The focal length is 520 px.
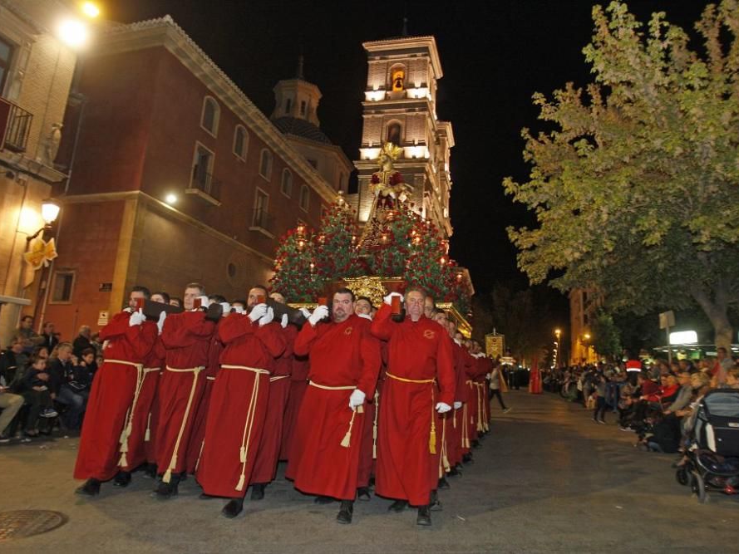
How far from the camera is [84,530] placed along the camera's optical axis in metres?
4.67

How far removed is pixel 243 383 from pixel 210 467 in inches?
35.5

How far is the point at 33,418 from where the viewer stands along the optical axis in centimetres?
969

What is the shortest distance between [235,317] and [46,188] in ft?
40.3

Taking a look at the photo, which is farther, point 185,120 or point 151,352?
point 185,120

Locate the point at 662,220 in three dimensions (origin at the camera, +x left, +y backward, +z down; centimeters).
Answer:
(-623, -1091, -120)

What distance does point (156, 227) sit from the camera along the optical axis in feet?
69.9

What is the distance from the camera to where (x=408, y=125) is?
144ft

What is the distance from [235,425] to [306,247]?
7.95 meters

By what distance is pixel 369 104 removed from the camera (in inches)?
1745

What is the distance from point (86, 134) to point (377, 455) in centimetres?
2114

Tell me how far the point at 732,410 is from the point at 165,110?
21.9 meters

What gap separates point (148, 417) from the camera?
655 centimetres

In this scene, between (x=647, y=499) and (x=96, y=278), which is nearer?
(x=647, y=499)

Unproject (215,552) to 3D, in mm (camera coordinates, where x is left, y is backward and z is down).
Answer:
(1248, -4245, 2242)

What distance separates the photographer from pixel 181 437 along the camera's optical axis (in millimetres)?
5934

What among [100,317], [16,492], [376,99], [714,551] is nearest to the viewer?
[714,551]

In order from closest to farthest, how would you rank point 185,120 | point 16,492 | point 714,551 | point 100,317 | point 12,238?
point 714,551
point 16,492
point 12,238
point 100,317
point 185,120

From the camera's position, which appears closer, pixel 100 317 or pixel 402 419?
pixel 402 419

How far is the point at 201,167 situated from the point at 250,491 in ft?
69.4

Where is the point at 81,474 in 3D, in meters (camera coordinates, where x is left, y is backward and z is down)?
(3.17, -5.77, 2.17)

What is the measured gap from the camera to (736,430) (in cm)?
650

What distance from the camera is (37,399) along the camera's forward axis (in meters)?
9.81
